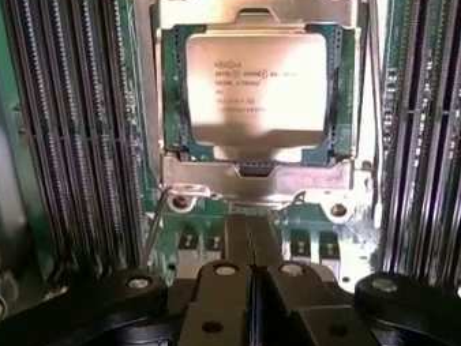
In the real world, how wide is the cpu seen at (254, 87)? Around 43 mm
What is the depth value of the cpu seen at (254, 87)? Around 164 mm
